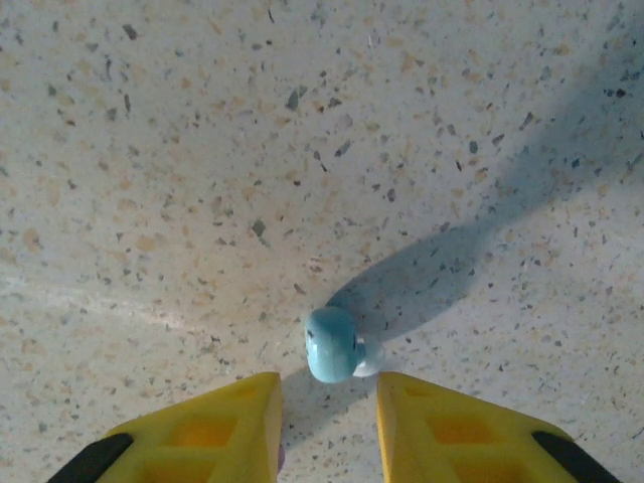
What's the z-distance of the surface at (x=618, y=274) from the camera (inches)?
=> 5.1 in
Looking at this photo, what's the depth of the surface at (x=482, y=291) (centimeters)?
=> 12.1 cm
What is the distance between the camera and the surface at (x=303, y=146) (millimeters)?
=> 93 mm
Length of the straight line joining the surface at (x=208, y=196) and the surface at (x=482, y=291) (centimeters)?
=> 8.5 cm
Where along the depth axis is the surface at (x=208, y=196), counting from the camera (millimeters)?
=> 93 mm
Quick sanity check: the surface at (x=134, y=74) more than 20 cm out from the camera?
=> no
